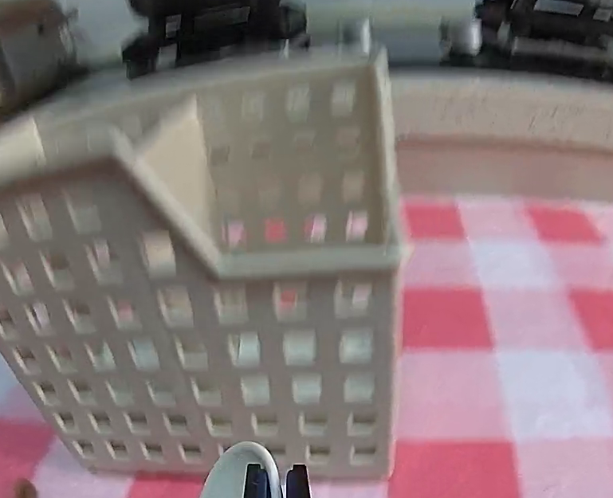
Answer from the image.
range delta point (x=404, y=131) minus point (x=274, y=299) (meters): 0.230
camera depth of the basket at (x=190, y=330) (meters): 0.141
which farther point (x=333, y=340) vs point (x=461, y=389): point (x=461, y=389)
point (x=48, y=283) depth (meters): 0.136
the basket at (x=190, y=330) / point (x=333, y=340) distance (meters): 0.042
